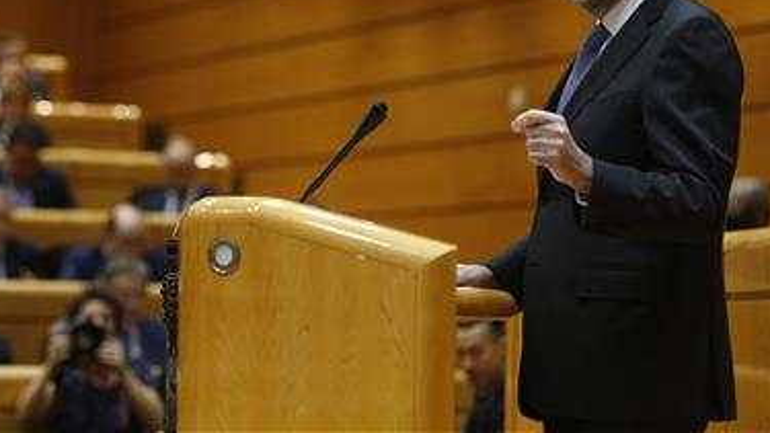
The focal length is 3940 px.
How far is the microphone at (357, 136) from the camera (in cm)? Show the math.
Edges: (385, 101), (304, 203)
True span across the view ≈ 13.3 cm
Span in the image = sqrt((385 - 304)^2 + (203 - 101)^2) = 130 px
Depth = focal length * true span / span in the image = 3940 * 13.3 / 130 = 403.1 cm
